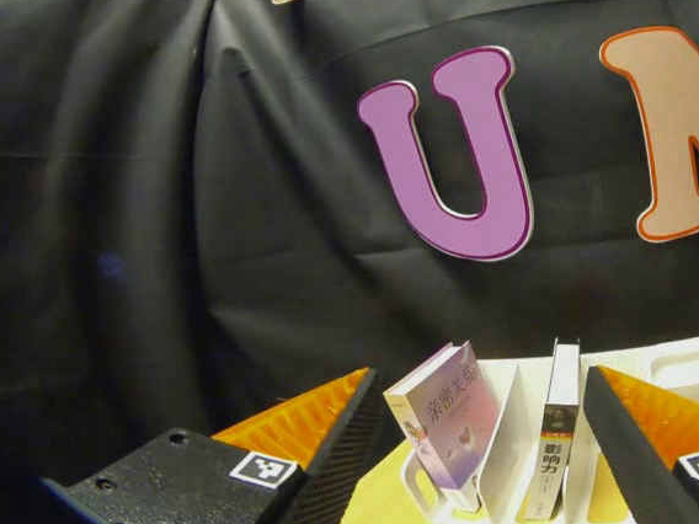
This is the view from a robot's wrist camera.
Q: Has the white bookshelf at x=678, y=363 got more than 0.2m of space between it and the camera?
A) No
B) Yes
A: B) Yes
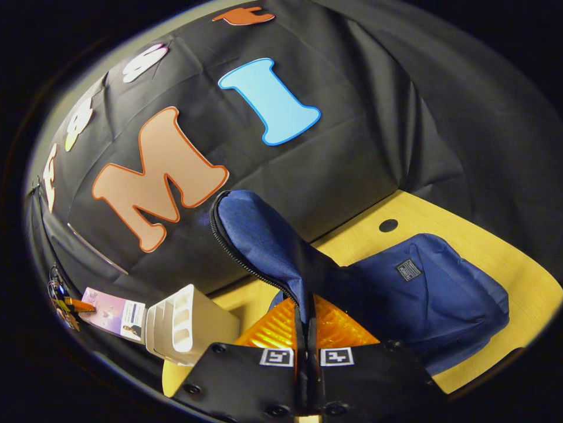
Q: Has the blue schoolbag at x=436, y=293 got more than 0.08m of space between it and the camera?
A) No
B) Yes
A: B) Yes
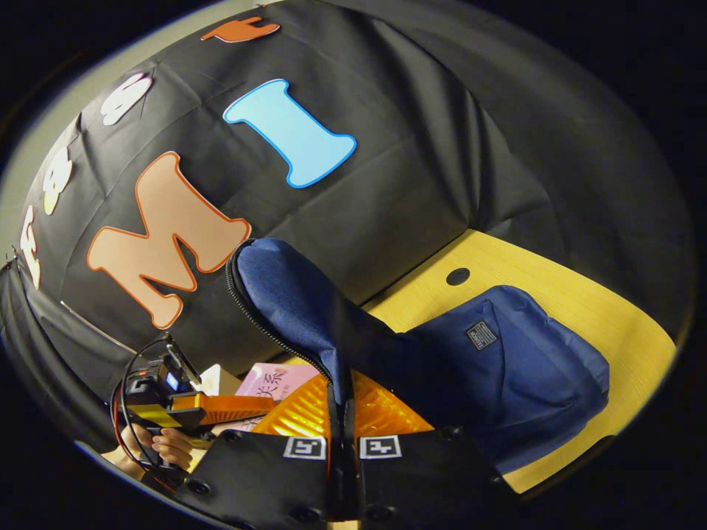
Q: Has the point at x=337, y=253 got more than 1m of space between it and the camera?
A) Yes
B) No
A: B) No
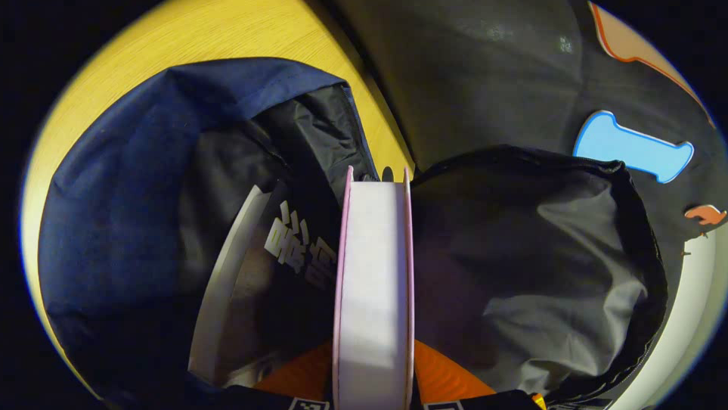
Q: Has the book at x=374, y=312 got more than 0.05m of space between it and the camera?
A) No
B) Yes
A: B) Yes
